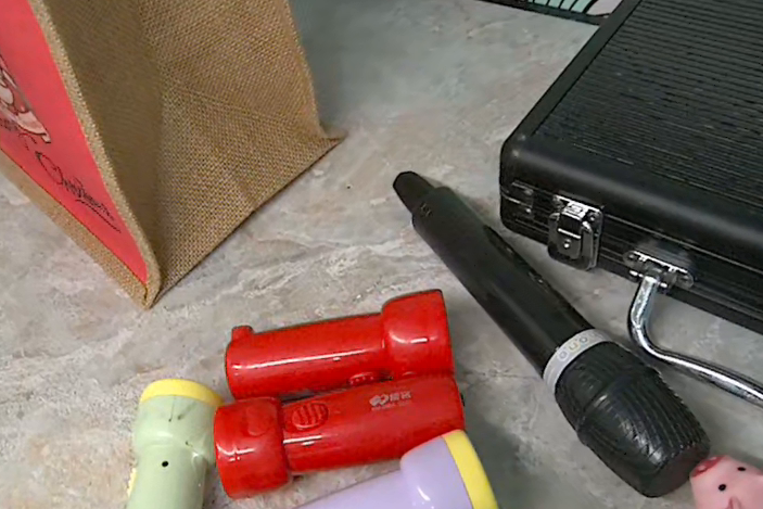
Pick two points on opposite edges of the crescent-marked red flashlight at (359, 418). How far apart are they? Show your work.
Physical span ≈ 12.2 cm
Edges: (216, 454), (459, 394)
Span in pixels = sqrt((459 - 216)^2 + (454 - 394)^2) = 250 px
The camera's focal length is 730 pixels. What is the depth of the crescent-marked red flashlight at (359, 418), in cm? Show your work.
Depth = focal length * physical span / span in pixels = 730 * 12.2 / 250 = 35.6 cm
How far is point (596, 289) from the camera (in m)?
0.41
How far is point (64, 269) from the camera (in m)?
0.52
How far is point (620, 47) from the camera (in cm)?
42.6
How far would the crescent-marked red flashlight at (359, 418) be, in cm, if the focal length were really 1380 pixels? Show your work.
Depth = focal length * physical span / span in pixels = 1380 * 12.2 / 250 = 67.3 cm
